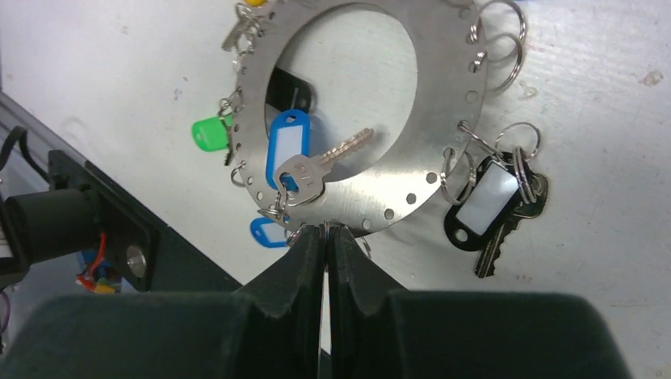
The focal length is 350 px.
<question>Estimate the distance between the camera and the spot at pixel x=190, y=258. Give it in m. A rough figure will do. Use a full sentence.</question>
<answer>Measured from the camera, the spot at pixel x=190, y=258 is 0.28 m away.</answer>
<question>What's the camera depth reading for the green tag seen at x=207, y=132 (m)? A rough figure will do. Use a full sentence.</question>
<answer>From the viewpoint of this photo, the green tag seen at x=207, y=132 is 0.23 m away.</answer>
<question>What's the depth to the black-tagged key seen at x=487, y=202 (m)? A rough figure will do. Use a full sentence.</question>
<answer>Measured from the camera, the black-tagged key seen at x=487, y=202 is 0.15 m away.</answer>
